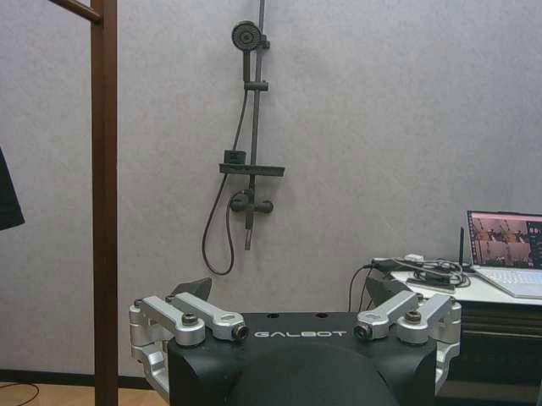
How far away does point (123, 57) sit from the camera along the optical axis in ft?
4.87

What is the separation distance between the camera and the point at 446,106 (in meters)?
1.49

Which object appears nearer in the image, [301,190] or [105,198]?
[105,198]

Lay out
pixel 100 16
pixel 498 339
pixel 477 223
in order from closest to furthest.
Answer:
pixel 100 16
pixel 498 339
pixel 477 223

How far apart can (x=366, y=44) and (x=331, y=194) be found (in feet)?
2.25

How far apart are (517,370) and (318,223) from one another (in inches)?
39.64

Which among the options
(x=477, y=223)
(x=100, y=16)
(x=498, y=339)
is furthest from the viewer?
(x=477, y=223)

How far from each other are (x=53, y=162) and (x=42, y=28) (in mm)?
603

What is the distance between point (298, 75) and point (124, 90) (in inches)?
30.51

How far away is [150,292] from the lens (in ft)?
5.23

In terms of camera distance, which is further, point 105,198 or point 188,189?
point 188,189

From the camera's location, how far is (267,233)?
5.119 feet

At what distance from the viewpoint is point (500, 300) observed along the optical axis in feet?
3.43

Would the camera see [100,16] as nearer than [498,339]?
Yes

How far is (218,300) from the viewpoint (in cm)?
159.6

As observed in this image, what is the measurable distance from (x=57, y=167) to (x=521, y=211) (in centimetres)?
217.2

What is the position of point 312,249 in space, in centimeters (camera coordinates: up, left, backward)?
(-19.6, -19.0, -156.4)

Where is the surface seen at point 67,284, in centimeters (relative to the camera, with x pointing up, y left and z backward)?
(-37.4, 99.2, -159.8)

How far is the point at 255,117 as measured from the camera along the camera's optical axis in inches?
57.25

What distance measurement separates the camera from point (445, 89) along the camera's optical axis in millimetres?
1481

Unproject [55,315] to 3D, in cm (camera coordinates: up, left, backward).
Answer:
(-52.8, 106.1, -161.4)

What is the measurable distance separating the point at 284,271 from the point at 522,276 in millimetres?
943

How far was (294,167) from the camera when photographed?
1528 millimetres
